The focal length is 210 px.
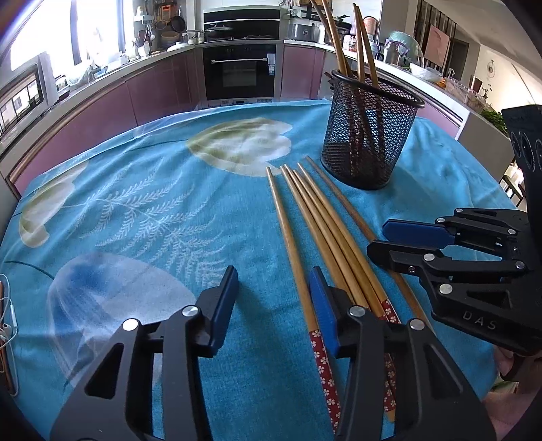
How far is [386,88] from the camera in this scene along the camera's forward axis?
168 mm

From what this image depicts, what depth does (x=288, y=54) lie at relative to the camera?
1.665 meters

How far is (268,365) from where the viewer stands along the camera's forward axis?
0.312ft

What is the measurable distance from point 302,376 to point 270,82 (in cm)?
242.4

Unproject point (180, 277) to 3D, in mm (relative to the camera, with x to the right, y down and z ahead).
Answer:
(-62, 39, 126)

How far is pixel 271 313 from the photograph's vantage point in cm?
11.6

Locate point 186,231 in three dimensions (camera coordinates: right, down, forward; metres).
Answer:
(-0.066, 0.009, 0.149)

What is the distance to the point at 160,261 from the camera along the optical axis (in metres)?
0.132

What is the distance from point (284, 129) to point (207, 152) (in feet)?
0.351

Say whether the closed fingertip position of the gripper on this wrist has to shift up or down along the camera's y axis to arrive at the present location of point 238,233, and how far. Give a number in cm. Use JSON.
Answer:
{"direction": "up", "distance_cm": 2.5}

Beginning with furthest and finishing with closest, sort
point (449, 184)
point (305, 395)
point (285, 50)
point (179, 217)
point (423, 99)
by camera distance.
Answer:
point (285, 50), point (423, 99), point (449, 184), point (179, 217), point (305, 395)

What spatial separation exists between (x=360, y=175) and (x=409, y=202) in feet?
0.208

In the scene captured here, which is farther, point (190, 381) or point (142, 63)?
point (142, 63)

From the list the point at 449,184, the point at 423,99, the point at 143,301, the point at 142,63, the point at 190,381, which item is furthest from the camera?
the point at 142,63

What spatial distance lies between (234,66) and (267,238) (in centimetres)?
230.5

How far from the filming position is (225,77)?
1.836m

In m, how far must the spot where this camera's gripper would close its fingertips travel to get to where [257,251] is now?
0.020

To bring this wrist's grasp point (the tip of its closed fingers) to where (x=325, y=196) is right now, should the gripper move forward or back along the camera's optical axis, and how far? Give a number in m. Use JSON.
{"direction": "forward", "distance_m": 0.046}

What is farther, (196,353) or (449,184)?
(449,184)

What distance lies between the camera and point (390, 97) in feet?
0.380

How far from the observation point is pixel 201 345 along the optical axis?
62 mm

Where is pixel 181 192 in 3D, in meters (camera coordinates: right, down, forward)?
(-0.082, -0.024, 0.174)

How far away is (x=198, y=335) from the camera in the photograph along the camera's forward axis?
0.066 metres

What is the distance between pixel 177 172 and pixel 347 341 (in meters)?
0.200

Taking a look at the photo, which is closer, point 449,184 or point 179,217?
point 179,217

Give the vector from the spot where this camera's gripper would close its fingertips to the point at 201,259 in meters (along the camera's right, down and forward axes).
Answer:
(-0.049, -0.007, 0.006)

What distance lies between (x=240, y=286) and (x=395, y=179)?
0.199m
